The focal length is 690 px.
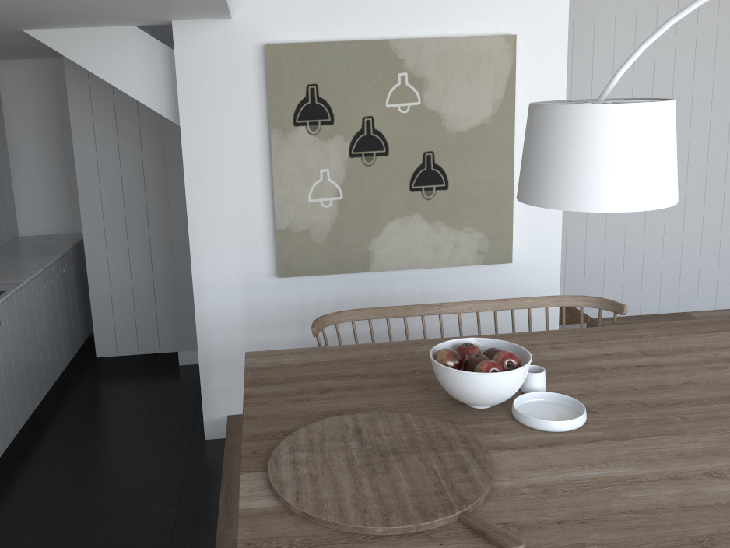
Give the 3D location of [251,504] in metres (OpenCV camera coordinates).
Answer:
(-0.28, 0.57, 1.70)

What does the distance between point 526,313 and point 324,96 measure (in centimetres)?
169

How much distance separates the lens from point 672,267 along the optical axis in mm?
5451

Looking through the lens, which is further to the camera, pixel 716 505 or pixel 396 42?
pixel 396 42

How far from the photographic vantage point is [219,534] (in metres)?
2.83

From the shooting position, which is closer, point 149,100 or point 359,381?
point 359,381

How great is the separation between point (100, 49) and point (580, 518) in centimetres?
316

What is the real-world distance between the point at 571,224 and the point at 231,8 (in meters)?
3.04

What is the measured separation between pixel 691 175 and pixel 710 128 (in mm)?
366

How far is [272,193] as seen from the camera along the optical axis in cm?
364

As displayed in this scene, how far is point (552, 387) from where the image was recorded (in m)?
2.36

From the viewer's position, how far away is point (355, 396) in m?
2.31

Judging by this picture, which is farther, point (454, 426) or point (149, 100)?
point (149, 100)

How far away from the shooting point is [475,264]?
3.85 m

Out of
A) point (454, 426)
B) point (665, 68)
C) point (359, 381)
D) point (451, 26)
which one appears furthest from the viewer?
point (665, 68)

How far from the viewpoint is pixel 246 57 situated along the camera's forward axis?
3.45 m

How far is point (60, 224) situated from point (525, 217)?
375 centimetres

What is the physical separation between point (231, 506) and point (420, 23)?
2529 millimetres

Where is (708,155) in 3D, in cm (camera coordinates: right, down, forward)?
(255, -89, 528)

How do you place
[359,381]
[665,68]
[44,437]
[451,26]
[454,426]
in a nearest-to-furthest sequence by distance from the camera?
1. [454,426]
2. [359,381]
3. [451,26]
4. [44,437]
5. [665,68]

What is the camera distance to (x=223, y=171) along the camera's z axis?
3.57 meters

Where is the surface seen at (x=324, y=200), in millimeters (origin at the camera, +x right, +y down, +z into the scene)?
(-219, -391, 3632)

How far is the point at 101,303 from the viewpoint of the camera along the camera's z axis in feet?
15.9
